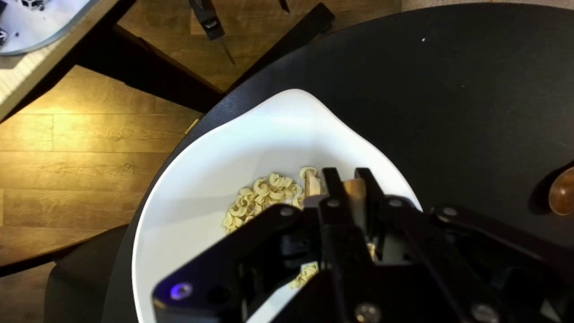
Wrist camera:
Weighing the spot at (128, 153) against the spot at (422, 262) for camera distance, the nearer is the spot at (422, 262).
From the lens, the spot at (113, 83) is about 1.4 m away.
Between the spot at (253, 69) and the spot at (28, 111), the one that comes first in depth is the spot at (253, 69).
